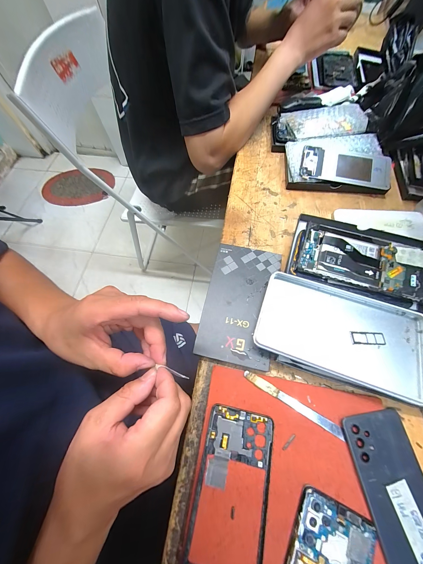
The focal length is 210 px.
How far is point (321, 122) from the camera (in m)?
0.407
